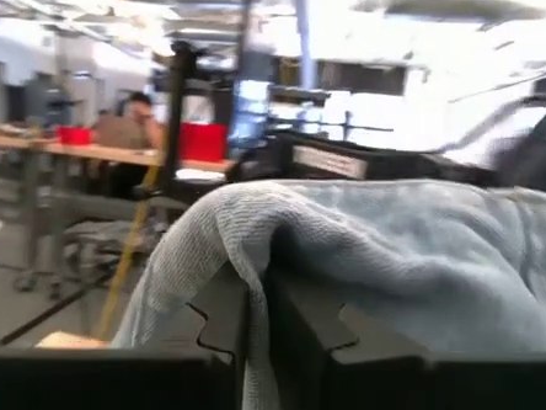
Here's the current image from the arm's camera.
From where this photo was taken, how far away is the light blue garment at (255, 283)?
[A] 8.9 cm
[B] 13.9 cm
A
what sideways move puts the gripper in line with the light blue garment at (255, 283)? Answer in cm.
0.3 cm left
